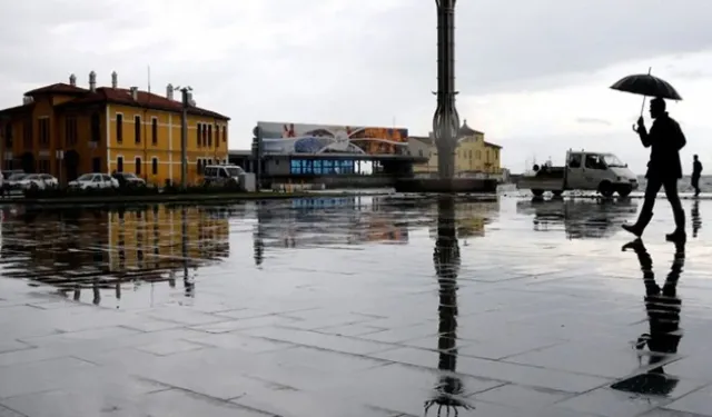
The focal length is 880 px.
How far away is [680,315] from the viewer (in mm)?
7082

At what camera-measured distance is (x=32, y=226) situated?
843 inches

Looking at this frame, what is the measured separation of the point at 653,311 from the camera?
7246 mm

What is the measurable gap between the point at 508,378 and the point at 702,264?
6617 millimetres

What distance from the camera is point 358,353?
5.77m

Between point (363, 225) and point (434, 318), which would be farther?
point (363, 225)

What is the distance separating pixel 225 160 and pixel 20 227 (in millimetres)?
56850

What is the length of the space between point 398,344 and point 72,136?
219ft

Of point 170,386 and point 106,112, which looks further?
point 106,112

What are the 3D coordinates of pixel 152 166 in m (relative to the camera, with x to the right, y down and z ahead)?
(-16.37, -3.41, 70.56)

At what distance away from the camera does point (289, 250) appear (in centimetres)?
1324

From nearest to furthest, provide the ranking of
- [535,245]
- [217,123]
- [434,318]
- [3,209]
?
[434,318], [535,245], [3,209], [217,123]

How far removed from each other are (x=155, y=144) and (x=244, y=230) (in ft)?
179

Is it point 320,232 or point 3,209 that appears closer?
point 320,232

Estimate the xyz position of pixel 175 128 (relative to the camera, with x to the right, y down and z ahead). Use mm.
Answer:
(-15050, -6668, 72875)

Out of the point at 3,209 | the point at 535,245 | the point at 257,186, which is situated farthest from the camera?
the point at 257,186

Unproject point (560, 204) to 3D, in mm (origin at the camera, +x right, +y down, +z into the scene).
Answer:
(7445, -162, 31922)

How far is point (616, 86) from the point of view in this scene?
1590cm

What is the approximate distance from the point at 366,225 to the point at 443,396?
15.1 metres

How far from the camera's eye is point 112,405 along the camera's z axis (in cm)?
460

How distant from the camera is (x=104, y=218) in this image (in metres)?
25.0

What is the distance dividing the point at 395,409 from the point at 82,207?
107 feet

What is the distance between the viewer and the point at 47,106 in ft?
230
